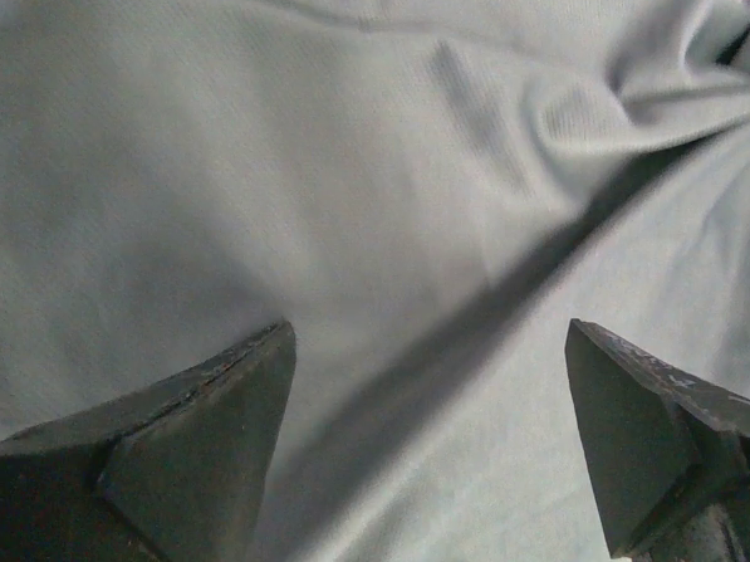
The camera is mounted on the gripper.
Query: how far are the fingertips from the grey fabric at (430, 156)? A rough figure will do.
Result: 5 cm.
